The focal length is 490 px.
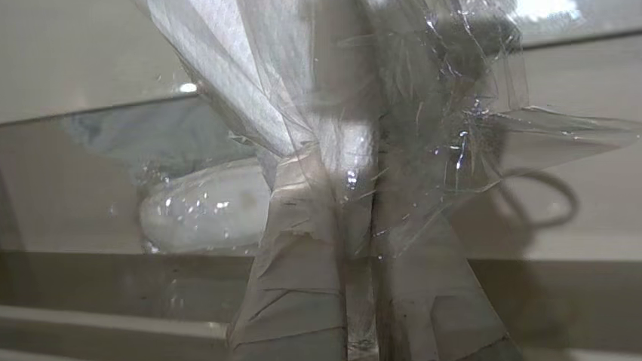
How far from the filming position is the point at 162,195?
562 millimetres

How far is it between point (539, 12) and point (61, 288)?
589 millimetres

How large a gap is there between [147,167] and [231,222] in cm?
13.0

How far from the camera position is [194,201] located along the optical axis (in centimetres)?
54.5

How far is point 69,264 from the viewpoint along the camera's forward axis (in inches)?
25.85

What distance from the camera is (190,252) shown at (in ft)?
1.917

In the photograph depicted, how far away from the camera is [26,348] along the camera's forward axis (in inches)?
19.23

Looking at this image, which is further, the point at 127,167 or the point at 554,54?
the point at 127,167

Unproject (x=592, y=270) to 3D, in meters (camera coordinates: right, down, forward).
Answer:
(0.247, 0.082, 0.450)

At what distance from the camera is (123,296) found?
1.795 ft

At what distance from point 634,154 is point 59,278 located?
65.4 centimetres

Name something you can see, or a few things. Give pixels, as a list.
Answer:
- packet (275,26)

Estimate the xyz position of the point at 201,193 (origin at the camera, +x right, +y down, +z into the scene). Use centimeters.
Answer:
(-13.3, 1.4, 53.8)

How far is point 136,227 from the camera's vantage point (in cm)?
63.8

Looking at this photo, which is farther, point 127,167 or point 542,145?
point 127,167

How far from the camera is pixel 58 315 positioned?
1.753 ft

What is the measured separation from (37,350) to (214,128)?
0.952 ft
